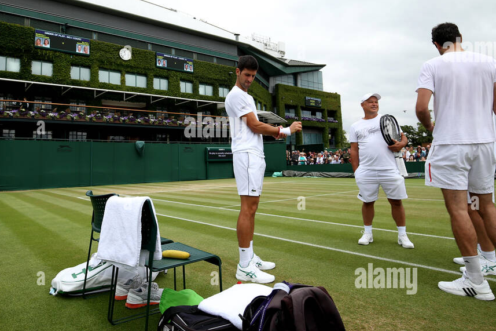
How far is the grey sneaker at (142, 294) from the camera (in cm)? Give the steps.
Edge pixels: (126, 298), (162, 292)
True span across the view ≈ 36.9 cm
Apparent span = √((162 - 126)² + (298 - 292)²) = 36 px
Focal length ≈ 340 px
Distance from the camera = focal length · true span / apparent span = 340 · 36.9 / 36 = 348.5 cm
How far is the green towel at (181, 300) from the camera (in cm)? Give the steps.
Edge pixels: (158, 307), (203, 298)
True span across the view ≈ 37.8 cm
Apparent span = √((203 - 158)² + (307 - 298)²) = 46 px
Distance from the camera = focal length · true span / apparent span = 340 · 37.8 / 46 = 279.4 cm
